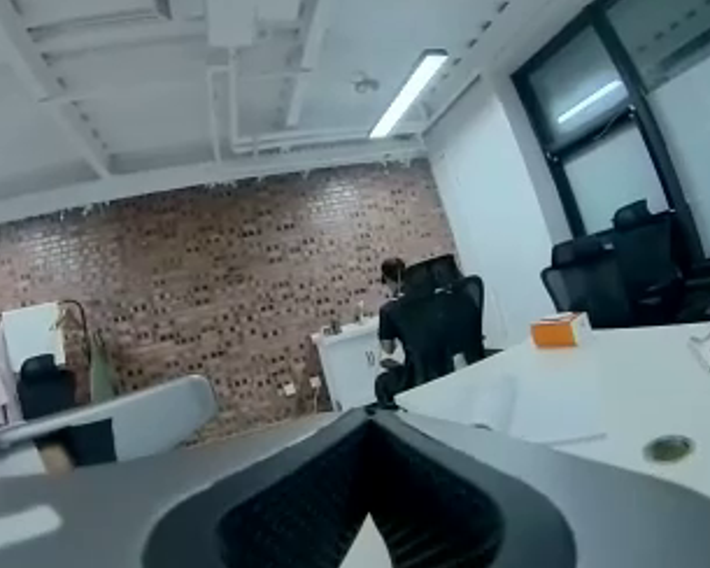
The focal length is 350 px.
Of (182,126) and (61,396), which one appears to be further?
(182,126)

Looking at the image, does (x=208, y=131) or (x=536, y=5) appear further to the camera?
(x=208, y=131)

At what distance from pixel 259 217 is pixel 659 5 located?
368.0 centimetres

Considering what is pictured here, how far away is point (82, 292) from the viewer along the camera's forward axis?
275.9 cm

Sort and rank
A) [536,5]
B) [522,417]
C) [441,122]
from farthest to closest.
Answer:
[441,122] > [536,5] > [522,417]

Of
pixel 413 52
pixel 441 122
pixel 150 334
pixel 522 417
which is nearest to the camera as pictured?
pixel 522 417

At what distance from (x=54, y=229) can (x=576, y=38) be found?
486.2cm

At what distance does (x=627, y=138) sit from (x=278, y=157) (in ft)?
10.064

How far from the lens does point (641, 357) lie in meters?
0.620

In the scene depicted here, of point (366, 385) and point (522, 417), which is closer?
point (522, 417)

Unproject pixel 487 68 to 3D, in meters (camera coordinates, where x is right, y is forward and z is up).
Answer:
(1.161, 2.582, 1.868)

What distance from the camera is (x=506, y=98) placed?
263.3cm

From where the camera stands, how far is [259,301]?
3186mm

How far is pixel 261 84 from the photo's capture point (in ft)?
8.277

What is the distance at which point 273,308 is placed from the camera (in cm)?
321.9

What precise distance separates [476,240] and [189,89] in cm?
298.3

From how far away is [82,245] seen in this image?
2.789m

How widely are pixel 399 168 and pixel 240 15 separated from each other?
2.599 meters

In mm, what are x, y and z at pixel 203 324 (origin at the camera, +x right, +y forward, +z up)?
(-1346, 3025, -381)

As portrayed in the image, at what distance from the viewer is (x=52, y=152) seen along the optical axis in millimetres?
2464

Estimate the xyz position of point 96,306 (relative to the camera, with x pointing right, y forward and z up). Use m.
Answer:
(-2.310, 2.786, -0.252)

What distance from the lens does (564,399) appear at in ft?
1.950

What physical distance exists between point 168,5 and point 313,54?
41.12 inches
